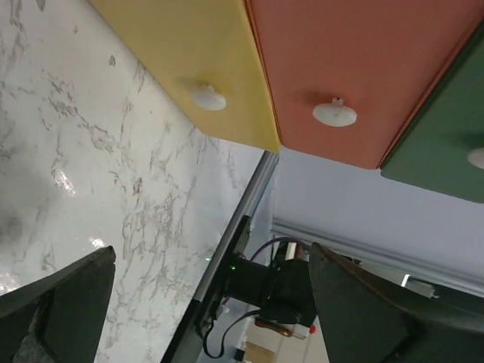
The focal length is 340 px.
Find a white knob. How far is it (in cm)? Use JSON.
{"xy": [204, 97], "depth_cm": 18.3}
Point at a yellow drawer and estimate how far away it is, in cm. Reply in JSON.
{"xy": [196, 46], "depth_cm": 14.4}
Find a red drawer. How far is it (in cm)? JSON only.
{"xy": [376, 55], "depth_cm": 11.9}
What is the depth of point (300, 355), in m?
3.913
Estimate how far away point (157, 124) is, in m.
0.230
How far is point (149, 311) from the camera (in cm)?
30.6
